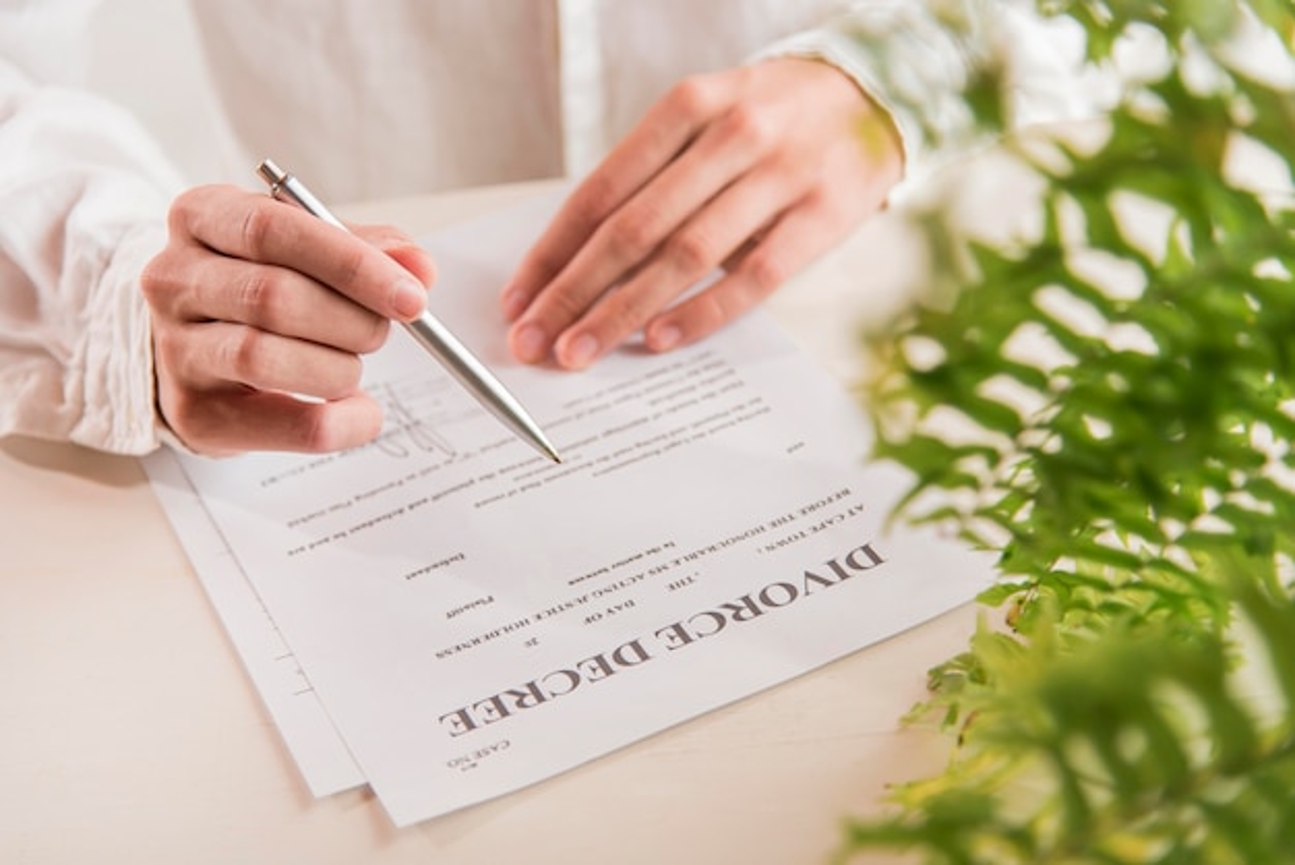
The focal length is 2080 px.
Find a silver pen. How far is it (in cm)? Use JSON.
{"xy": [429, 330], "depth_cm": 61.2}
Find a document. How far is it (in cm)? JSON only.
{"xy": [547, 555], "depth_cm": 60.8}
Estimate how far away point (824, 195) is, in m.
0.732
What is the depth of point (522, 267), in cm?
70.6
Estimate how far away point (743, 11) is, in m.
0.855
